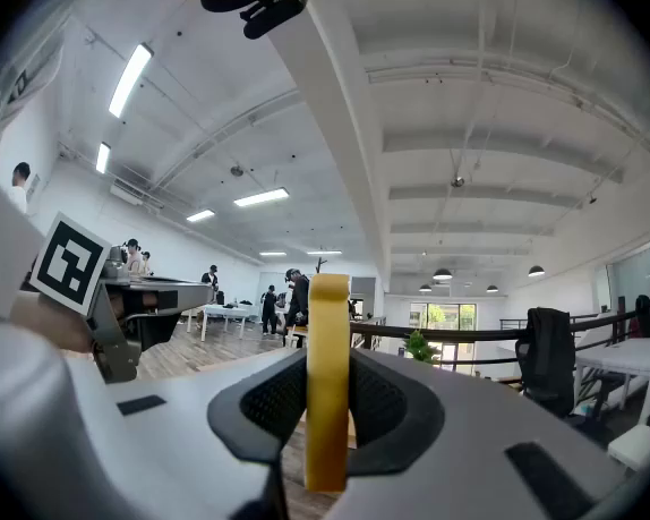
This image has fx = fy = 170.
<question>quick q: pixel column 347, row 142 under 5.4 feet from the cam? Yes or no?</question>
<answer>yes</answer>
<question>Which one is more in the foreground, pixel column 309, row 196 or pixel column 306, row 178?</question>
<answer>pixel column 306, row 178</answer>
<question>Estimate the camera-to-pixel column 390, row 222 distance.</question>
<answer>16.6 feet</answer>
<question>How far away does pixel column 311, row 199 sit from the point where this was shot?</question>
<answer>14.5 feet</answer>
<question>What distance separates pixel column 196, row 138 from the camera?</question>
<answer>7.4 feet</answer>
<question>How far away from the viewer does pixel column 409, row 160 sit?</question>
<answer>9.3 feet</answer>
